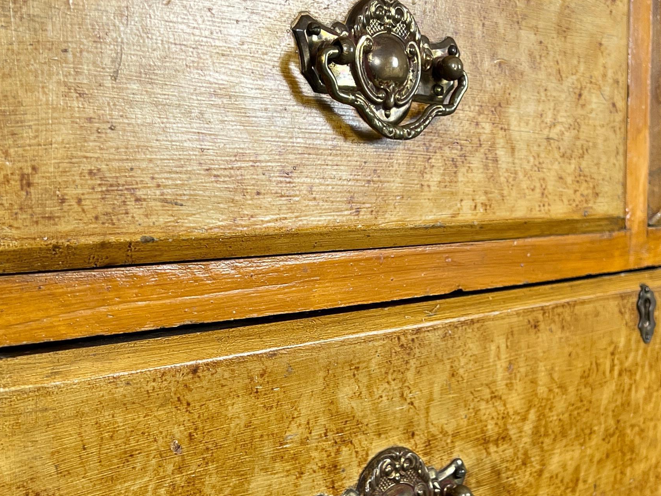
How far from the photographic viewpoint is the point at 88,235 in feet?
1.62

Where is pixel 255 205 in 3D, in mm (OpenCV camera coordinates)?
(-37, -21, 558)

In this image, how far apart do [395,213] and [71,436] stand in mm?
234

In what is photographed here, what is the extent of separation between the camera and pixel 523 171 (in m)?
0.71

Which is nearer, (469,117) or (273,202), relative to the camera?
(273,202)

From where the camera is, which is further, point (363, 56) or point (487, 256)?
point (487, 256)

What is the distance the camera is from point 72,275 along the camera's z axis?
0.50 metres

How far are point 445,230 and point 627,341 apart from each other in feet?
0.70

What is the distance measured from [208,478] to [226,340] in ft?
0.23

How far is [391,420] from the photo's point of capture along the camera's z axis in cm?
62

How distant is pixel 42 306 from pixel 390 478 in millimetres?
232

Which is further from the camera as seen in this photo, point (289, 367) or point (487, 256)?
point (487, 256)

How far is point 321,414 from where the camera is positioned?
0.59 meters

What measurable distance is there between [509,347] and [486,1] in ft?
0.71

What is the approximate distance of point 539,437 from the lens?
72 centimetres

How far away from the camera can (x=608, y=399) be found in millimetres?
779

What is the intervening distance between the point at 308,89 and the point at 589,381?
318mm

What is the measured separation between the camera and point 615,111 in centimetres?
78

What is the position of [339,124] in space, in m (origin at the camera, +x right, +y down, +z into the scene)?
(0.01, -0.07, 0.60)

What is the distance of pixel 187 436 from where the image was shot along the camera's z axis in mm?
525

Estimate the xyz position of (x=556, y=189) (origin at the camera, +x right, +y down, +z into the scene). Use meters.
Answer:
(0.15, -0.04, 0.73)
